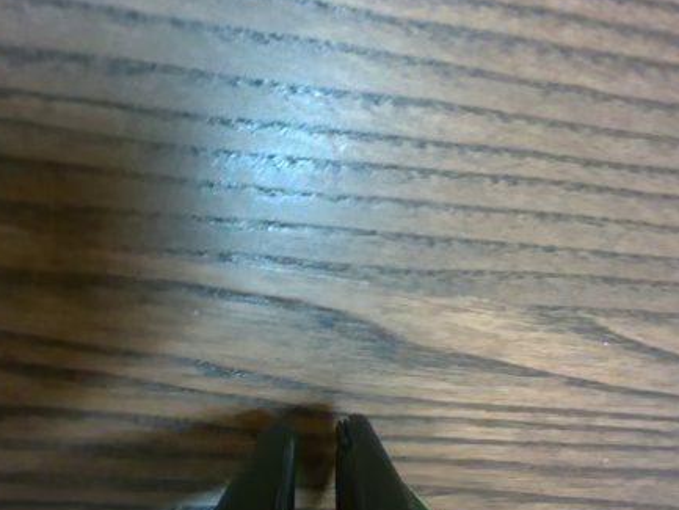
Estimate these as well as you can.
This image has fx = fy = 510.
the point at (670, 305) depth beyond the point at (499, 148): 0.9 in
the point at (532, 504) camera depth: 4.9 in
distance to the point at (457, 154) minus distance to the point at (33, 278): 1.1 in
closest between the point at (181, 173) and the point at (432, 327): the point at (181, 173)
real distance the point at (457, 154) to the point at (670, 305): 2.9 in
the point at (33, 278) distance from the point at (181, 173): 1.2 in
